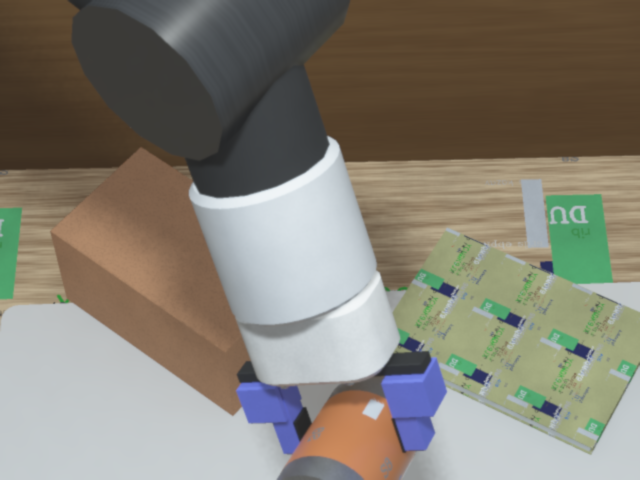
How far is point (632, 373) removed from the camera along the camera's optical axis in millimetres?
1248

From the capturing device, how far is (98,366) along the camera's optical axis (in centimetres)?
127.2

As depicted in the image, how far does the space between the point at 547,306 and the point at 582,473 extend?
0.132 meters

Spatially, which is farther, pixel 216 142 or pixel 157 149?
pixel 157 149

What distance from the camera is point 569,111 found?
1.619m

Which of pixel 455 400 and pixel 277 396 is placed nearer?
pixel 277 396

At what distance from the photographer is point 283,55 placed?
0.739m

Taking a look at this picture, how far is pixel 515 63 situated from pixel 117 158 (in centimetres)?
38.6

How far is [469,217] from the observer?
1344mm

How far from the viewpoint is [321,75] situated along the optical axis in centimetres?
157.2

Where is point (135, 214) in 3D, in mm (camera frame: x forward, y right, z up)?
(1241, -130, 18)

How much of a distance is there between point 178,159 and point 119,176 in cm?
40.9

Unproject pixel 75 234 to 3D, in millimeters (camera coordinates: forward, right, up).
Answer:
(1232, -171, 4)

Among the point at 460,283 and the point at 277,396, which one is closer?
the point at 277,396

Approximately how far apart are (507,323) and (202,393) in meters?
0.225

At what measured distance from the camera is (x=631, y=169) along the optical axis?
1368mm

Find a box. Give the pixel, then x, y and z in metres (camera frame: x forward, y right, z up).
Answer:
(153,276), at (1.210, -0.114, -0.025)

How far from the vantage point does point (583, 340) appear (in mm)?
1265
